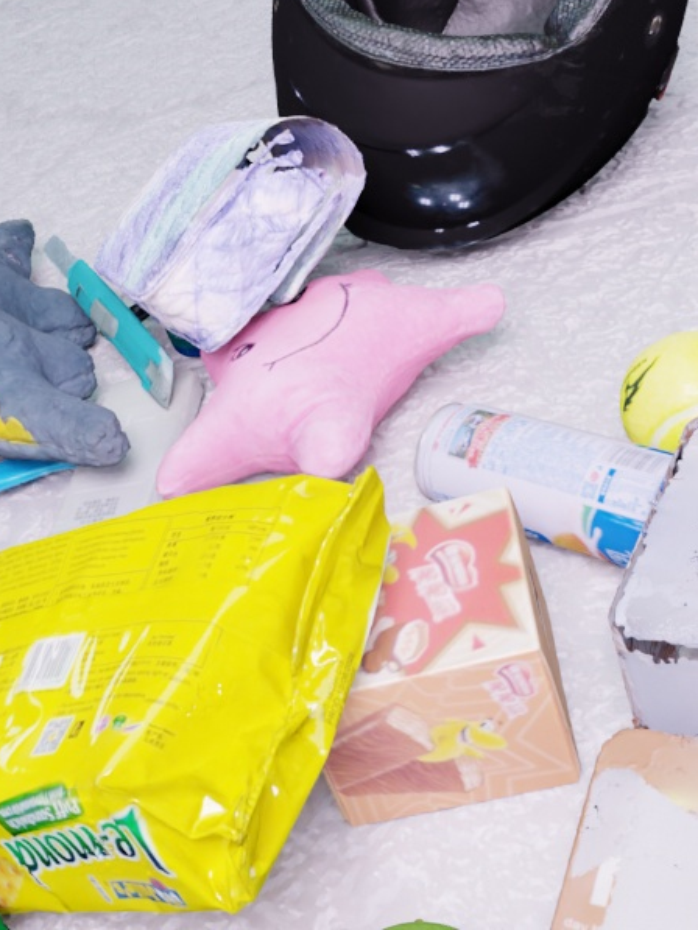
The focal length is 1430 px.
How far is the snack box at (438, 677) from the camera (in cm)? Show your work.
Opposite edges: (423, 506), (485, 801)
Real span across the view ≈ 12.0 cm
Span in the image = √((485 - 423)² + (801 - 506)²) = 301 px
Depth = focal length · real span / span in the image = 1430 · 12.0 / 301 = 57.0 cm
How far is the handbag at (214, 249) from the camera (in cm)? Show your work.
Opposite edges: (338, 128), (166, 331)
Real span across the view ≈ 15.1 cm
Span in the image = √((338 - 166)² + (331 - 128)²) = 266 px
Depth = focal length · real span / span in the image = 1430 · 15.1 / 266 = 81.2 cm
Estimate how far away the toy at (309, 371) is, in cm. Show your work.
Opposite edges: (166, 499), (470, 285)
Real span across the view ≈ 19.7 cm
Span in the image = √((470 - 166)² + (499 - 285)²) = 372 px
Depth = focal length · real span / span in the image = 1430 · 19.7 / 372 = 75.7 cm
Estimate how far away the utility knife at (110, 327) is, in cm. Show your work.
Opposite edges: (49, 238), (172, 394)
Real span across the view ≈ 12.0 cm
Span in the image = √((172 - 49)² + (394 - 238)²) = 199 px
Depth = focal length · real span / span in the image = 1430 · 12.0 / 199 = 86.2 cm
